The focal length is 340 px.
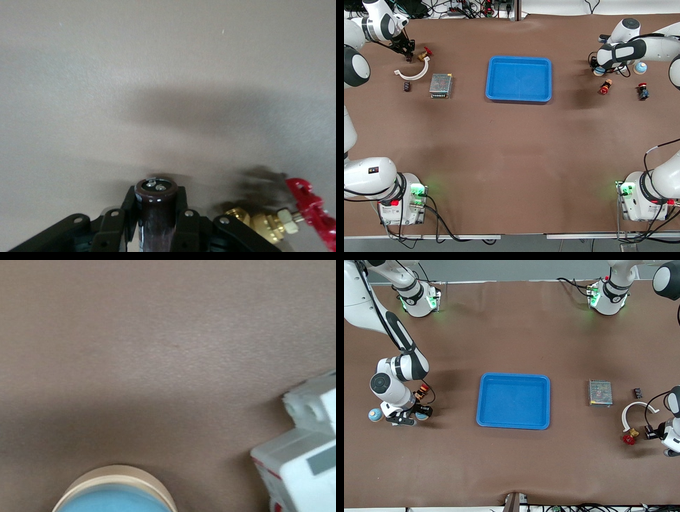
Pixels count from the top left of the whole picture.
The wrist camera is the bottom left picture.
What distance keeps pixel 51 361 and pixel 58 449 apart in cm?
4.0

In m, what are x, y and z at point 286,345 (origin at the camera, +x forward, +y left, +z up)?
(0.152, -0.051, 0.017)

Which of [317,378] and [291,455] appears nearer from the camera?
[291,455]

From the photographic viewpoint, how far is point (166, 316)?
150 mm

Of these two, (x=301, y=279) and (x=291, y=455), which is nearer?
(x=291, y=455)

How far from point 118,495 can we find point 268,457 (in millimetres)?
60

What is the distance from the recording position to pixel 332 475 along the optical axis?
11.7cm

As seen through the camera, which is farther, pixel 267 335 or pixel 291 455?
pixel 267 335

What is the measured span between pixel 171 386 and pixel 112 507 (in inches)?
2.29

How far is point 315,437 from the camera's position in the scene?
0.417 feet

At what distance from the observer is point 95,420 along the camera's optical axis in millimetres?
147

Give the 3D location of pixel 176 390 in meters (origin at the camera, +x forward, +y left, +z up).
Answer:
(0.149, -0.003, -0.002)

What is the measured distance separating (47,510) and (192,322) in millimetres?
106

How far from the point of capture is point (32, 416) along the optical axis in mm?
145

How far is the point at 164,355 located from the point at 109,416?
1.42 inches

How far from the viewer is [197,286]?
0.151 m

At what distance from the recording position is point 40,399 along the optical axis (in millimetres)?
146

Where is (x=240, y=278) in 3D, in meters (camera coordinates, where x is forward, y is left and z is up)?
(0.152, -0.031, 0.046)

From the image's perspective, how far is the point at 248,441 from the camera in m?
0.150

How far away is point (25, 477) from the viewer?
145 millimetres

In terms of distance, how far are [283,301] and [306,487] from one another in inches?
3.15
